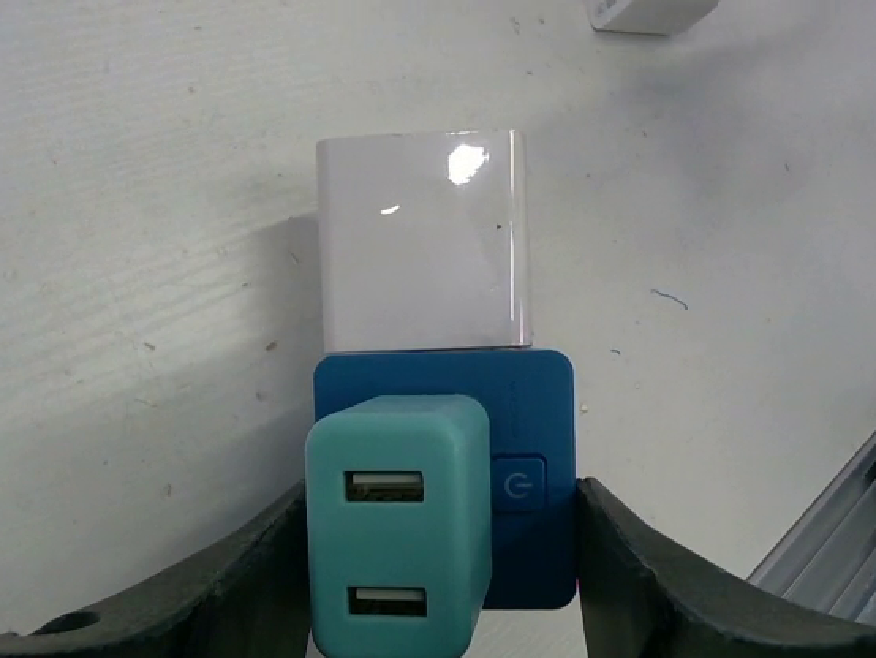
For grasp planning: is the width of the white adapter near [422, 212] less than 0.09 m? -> Yes
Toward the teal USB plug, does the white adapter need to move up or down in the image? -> Down
